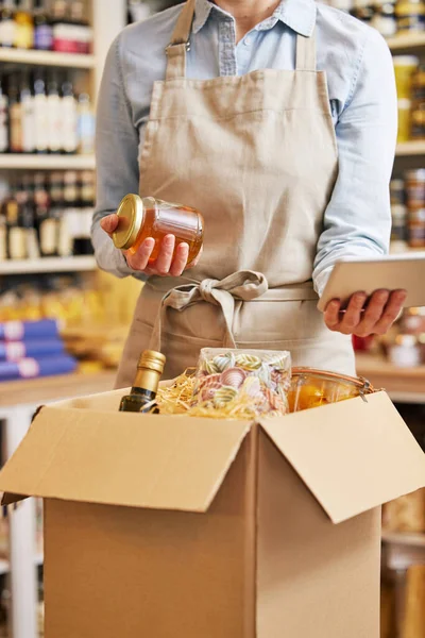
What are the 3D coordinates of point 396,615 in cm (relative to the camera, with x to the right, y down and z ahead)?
(53, 86, 263)

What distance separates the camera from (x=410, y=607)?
8.22ft

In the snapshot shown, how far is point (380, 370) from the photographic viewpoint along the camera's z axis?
2.54 meters

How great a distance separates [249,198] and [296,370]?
455 mm

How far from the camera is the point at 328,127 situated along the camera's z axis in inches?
55.1

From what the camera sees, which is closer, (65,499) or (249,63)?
(65,499)

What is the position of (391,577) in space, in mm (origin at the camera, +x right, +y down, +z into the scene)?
(524, 757, 2648)

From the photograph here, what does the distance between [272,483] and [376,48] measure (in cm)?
84

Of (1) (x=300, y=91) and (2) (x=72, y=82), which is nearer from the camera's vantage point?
(1) (x=300, y=91)

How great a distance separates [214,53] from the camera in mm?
1456

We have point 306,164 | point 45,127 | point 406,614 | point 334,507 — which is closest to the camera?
point 334,507

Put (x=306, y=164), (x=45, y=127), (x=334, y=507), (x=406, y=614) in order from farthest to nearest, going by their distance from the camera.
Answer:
(x=45, y=127) → (x=406, y=614) → (x=306, y=164) → (x=334, y=507)

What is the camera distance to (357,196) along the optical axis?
1366mm

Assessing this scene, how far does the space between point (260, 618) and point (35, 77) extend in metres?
2.53

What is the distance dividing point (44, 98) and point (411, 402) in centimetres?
153

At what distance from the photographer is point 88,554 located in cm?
87

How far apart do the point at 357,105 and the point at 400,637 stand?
172cm

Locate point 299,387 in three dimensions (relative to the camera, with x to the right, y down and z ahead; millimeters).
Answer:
(95, 75, 990)

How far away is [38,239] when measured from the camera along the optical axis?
3025 mm

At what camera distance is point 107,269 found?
1.55m

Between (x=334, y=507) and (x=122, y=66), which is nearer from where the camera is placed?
(x=334, y=507)

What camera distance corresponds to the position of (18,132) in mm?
2934

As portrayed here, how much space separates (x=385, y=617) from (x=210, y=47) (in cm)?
183
